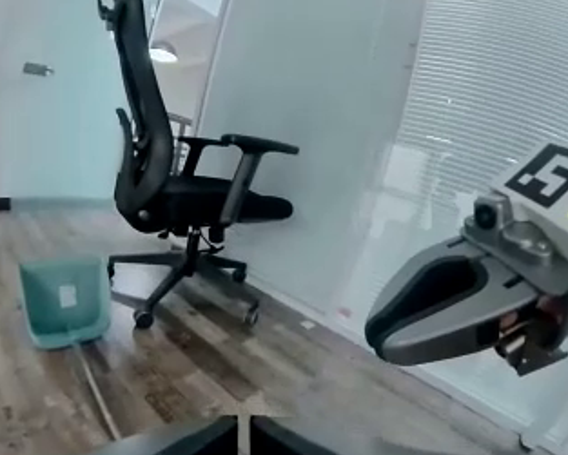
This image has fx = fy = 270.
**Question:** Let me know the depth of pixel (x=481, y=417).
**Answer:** About 767 mm.

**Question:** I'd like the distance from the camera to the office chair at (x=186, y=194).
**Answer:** The office chair at (x=186, y=194) sits about 795 mm away.

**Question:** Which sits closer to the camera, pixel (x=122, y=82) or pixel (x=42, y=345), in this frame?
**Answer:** Pixel (x=42, y=345) is closest.

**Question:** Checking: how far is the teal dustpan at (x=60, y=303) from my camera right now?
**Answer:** 594 mm or so.

